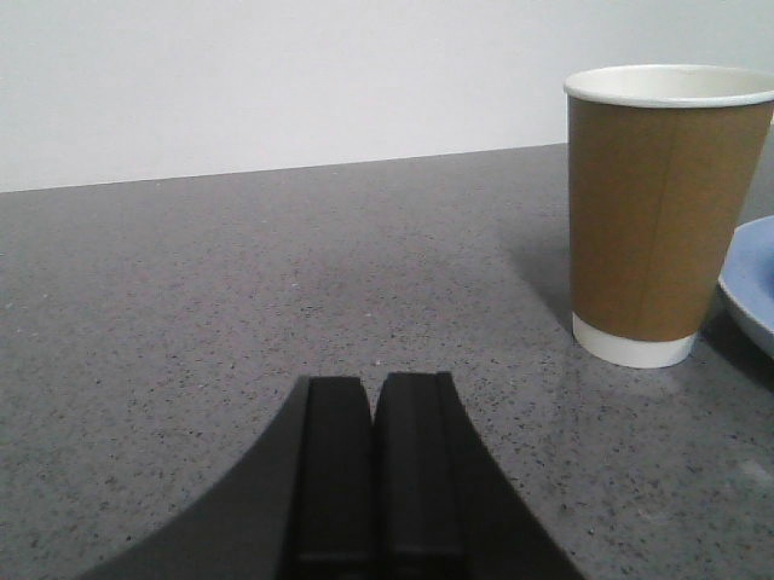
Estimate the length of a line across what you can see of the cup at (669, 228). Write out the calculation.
Actual span ≈ 14.8 cm
Edge pixels: (669, 65), (669, 364)
Span in pixels = 364 − 65 = 299 px
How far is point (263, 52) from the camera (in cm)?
60.2
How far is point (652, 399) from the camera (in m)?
0.276
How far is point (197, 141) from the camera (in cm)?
63.4
